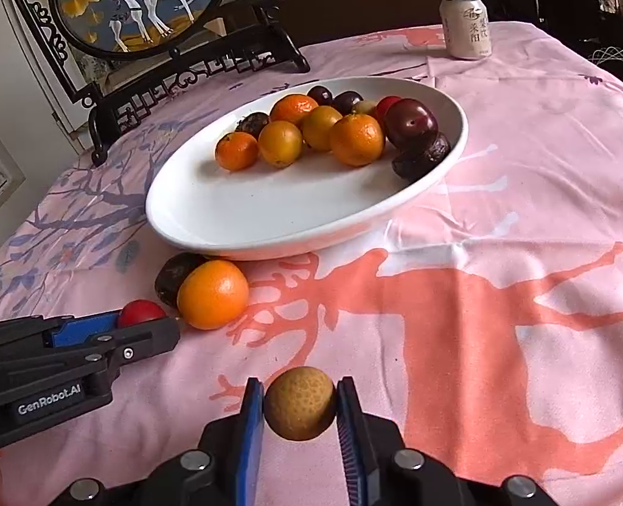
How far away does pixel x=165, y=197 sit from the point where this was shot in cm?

28.9 cm.

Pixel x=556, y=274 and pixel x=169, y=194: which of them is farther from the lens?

Pixel x=169, y=194.

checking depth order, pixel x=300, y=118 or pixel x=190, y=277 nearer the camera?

Pixel x=190, y=277.

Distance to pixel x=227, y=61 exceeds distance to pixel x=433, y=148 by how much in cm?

36.3 cm.

